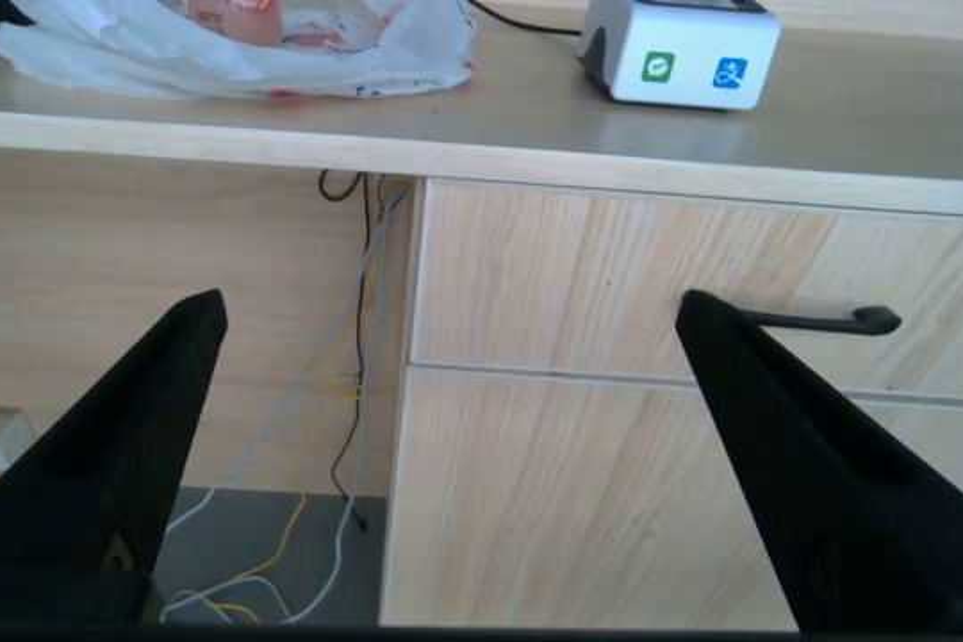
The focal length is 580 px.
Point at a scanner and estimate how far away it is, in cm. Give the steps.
Pixel: (682, 50)
Edges: (578, 55), (774, 55)
Size in the image = 774 - 578 = 196 px
Physical size ≈ 12.9 cm
Depth = focal length · physical size / size in the image = 580 · 12.9 / 196 = 38.2 cm
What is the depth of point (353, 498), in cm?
126.9
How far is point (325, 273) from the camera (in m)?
0.953
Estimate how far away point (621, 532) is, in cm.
49.2
